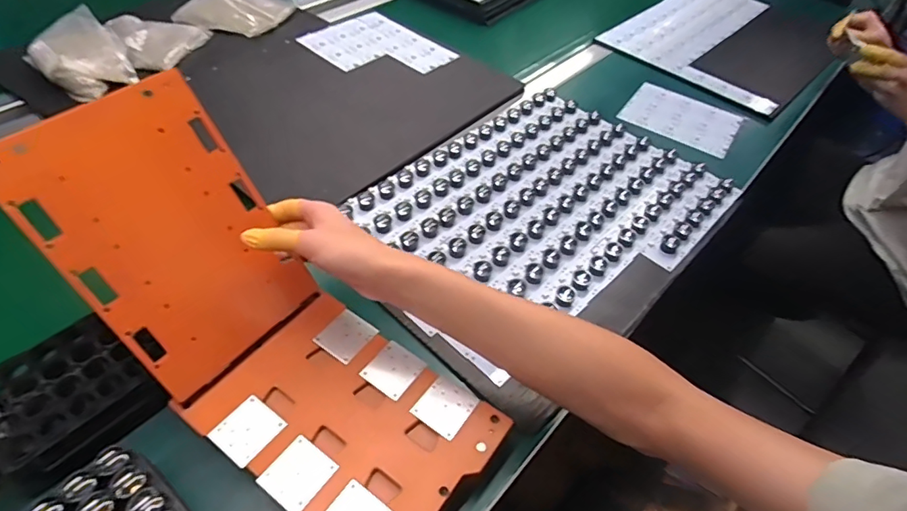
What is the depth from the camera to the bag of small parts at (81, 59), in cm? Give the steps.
Opposite edges: (65, 14), (135, 83)
Actual span across the line of sight ≈ 15.3 cm
Span in the image = √((135 − 65)² + (83 − 14)²) = 98 px
Focal length ≈ 520 px
Depth = focal length × actual span / span in the image = 520 × 15.3 / 98 = 81.2 cm
